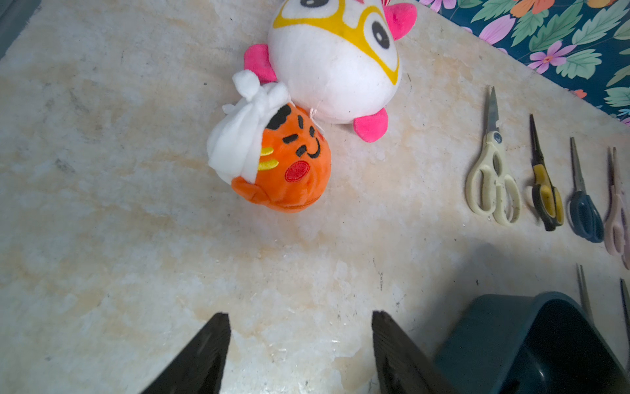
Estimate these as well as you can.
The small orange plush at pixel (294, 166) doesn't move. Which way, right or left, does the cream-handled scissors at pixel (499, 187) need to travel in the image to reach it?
left
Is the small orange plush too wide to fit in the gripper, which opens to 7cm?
no
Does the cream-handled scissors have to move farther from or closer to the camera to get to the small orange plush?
closer
